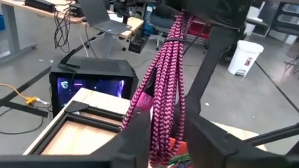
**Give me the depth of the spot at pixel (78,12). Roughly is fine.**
1.8 m

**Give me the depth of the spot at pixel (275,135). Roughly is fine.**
0.5 m

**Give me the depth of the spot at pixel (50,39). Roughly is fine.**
3.1 m

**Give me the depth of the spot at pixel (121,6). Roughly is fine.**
2.2 m

